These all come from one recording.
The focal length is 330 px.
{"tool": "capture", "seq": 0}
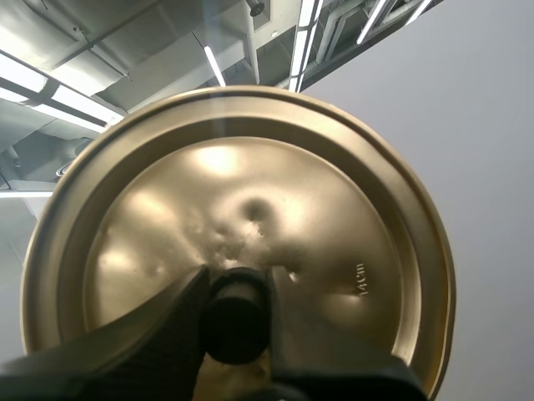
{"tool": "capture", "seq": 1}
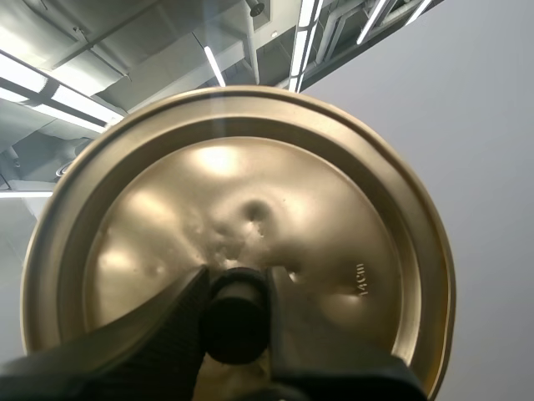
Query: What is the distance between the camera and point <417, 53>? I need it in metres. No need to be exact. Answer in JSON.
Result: {"value_m": 0.5}
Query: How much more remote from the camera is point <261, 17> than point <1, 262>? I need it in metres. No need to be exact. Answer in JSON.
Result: {"value_m": 0.7}
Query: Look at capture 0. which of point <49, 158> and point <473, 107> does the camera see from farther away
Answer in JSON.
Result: {"value": "point <49, 158>"}
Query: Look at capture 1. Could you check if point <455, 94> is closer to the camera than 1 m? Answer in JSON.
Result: {"value": true}
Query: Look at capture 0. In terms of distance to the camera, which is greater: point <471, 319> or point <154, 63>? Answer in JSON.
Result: {"value": "point <154, 63>"}
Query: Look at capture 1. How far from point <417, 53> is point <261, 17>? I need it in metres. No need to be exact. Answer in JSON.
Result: {"value_m": 2.4}
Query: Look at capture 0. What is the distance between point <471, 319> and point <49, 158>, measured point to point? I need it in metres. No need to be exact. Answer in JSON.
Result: {"value_m": 3.0}
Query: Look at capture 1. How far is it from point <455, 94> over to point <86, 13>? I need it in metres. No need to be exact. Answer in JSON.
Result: {"value_m": 2.2}
